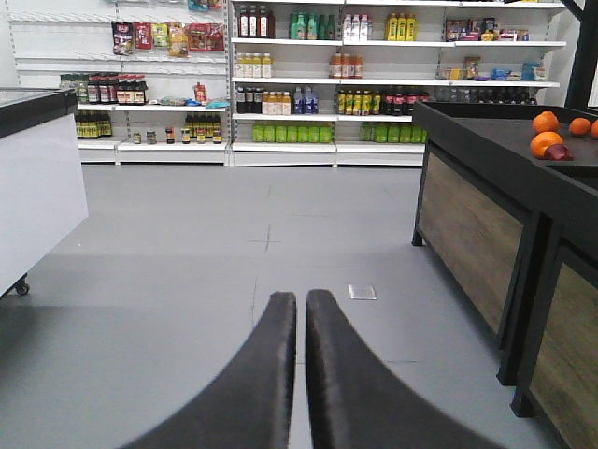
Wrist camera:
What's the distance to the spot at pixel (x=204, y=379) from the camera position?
About 1502 millimetres.

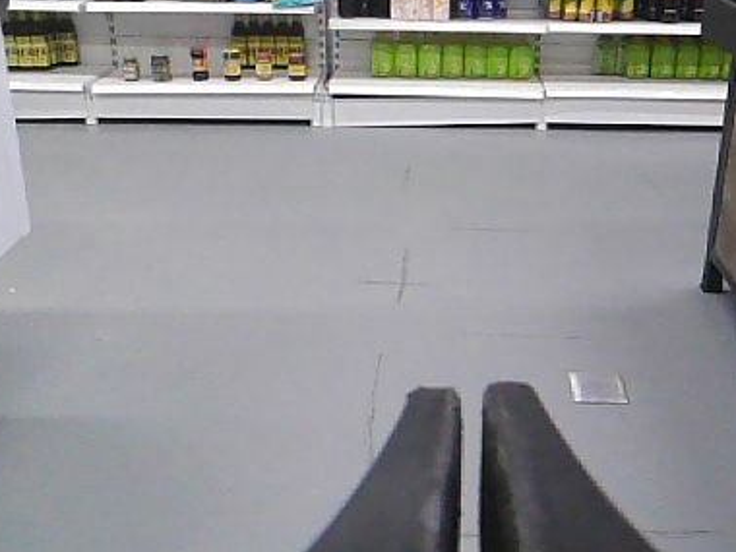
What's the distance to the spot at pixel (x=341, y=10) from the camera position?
About 3992 millimetres.

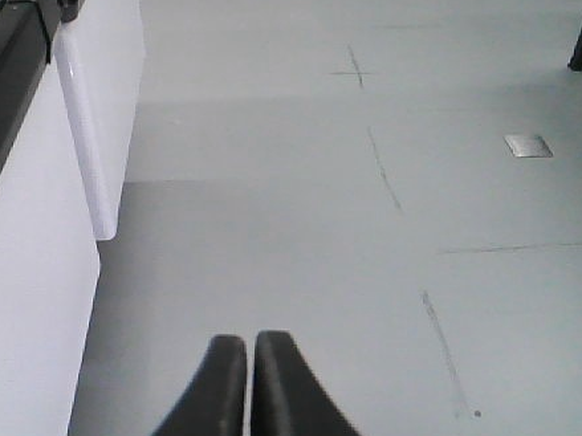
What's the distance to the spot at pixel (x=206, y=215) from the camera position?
About 1737 millimetres.

